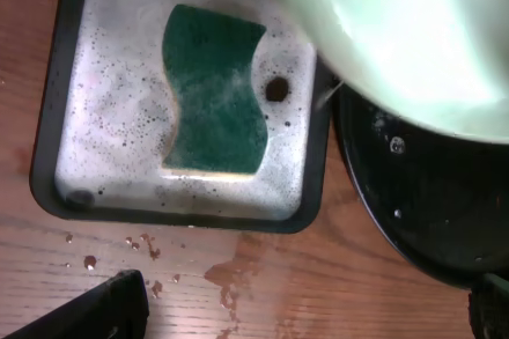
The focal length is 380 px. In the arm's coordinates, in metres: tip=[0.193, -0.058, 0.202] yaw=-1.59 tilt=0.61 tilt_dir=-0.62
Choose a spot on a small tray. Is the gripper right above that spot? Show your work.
Small tray: at (52, 148)
Where the gripper would land: (208, 212)
Error right in the image ≈ -0.102 m
Error up in the image ≈ 0.045 m
Image right, in the arm's axes = (cos(yaw), sin(yaw)) = (cos(-1.59), sin(-1.59)) = (-0.019, -1.000)
Image up, in the arm's axes = (-sin(yaw), cos(yaw)) = (1.000, -0.019)
Move = error right × image right + error up × image up = -0.102 × (-0.019, -1.000) + 0.045 × (1.000, -0.019) = (0.047, 0.101) m
Goal = tip + move = (0.193, -0.058) + (0.047, 0.101) = (0.240, 0.043) m
Length of the move = √(0.047² + 0.101²) = 0.111 m
Lined up (within 0.02 m)? 0.111 ≥ 0.02, so no
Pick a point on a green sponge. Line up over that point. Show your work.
Green sponge: at (212, 93)
Where the gripper would land: (208, 212)
Error right in the image ≈ 0.000 m
Error up in the image ≈ 0.089 m
Image right, in the arm's axes = (cos(yaw), sin(yaw)) = (cos(-1.59), sin(-1.59)) = (-0.019, -1.000)
Image up, in the arm's axes = (-sin(yaw), cos(yaw)) = (1.000, -0.019)
Move = error right × image right + error up × image up = 0.000 × (-0.019, -1.000) + 0.089 × (1.000, -0.019) = (0.089, -0.002) m
Goal = tip + move = (0.193, -0.058) + (0.089, -0.002) = (0.282, -0.060) m
Length of the move = √(0.089² + (-0.002)²) = 0.089 m
Lined up before the move (within 0.02 m)? 0.089 ≥ 0.02, so no
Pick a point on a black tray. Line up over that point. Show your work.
Black tray: at (435, 211)
Where the gripper would land: (208, 212)
Error right in the image ≈ 0.214 m
Error up in the image ≈ -0.005 m
Image right, in the arm's axes = (cos(yaw), sin(yaw)) = (cos(-1.59), sin(-1.59)) = (-0.019, -1.000)
Image up, in the arm's axes = (-sin(yaw), cos(yaw)) = (1.000, -0.019)
Move = error right × image right + error up × image up = 0.214 × (-0.019, -1.000) + (-0.005) × (1.000, -0.019) = (-0.009, -0.214) m
Goal = tip + move = (0.193, -0.058) + (-0.009, -0.214) = (0.184, -0.272) m
Length of the move = √((-0.009)² + (-0.214)²) = 0.214 m
Lined up before the move (within 0.02 m)? 0.214 ≥ 0.02, so no
